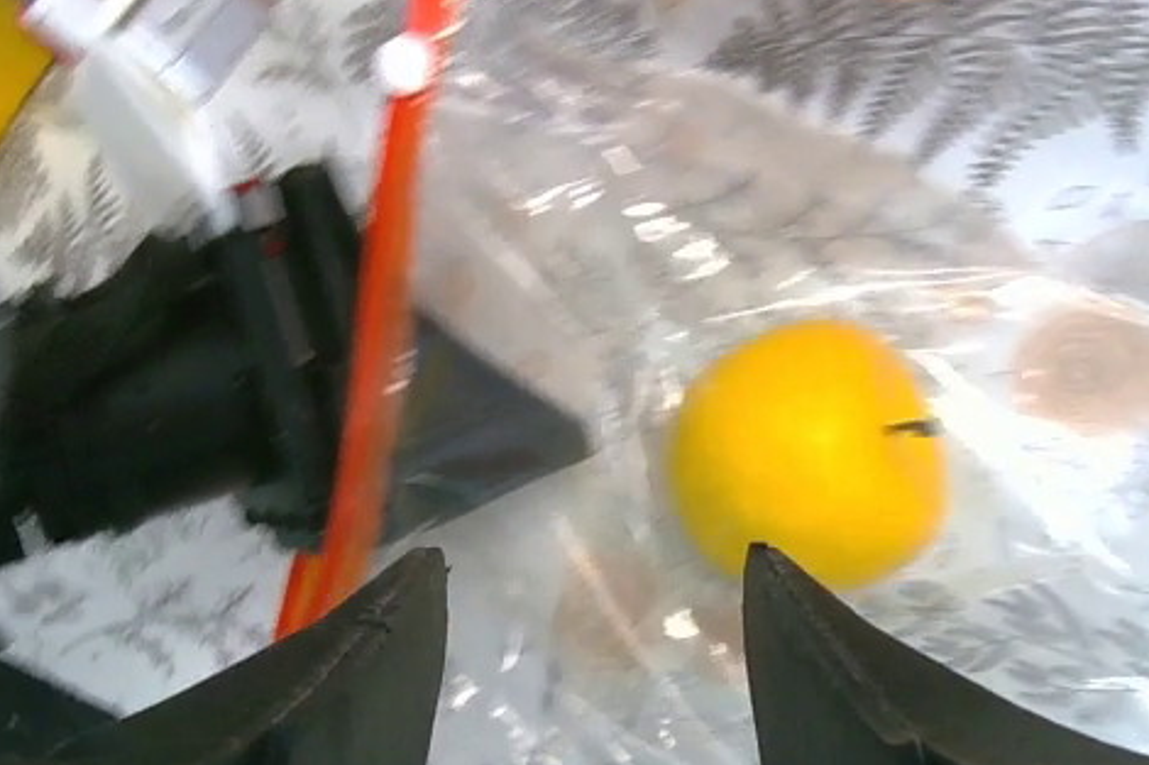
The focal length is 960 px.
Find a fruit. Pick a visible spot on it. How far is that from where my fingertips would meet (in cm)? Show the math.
Where the fingertips would meet: at (593, 572), depth: about 14.9 cm
Fruit: at (805, 448), depth: about 25.5 cm
Ahead = object depth - fingertip depth = 25.5 - 14.9 = 10.6 cm
Right of the fingertips: about 5.5 cm
Down from the fingertips: about -1.9 cm
Distance = sqrt(ahead^2 + right^2 + down^2) = sqrt(10.6^2 + 5.5^2 + (-1.9)^2) = 12.1 cm
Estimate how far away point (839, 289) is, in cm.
31.7
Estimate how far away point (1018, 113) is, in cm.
30.9
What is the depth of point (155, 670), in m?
0.36
